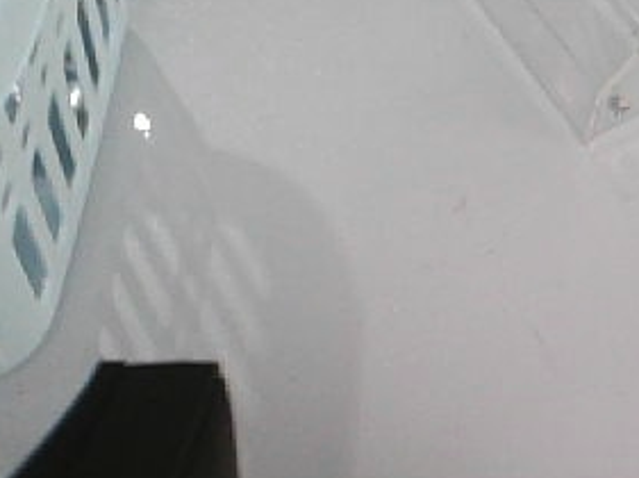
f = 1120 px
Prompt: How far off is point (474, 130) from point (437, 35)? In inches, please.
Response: 1.8 in.

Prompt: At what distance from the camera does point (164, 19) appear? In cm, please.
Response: 44.5 cm.

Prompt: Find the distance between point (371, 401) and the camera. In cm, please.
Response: 37.4 cm.

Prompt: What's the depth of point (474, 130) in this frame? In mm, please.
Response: 417 mm.

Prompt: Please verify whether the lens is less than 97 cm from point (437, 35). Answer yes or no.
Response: Yes.

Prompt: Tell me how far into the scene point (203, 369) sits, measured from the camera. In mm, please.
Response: 111 mm.

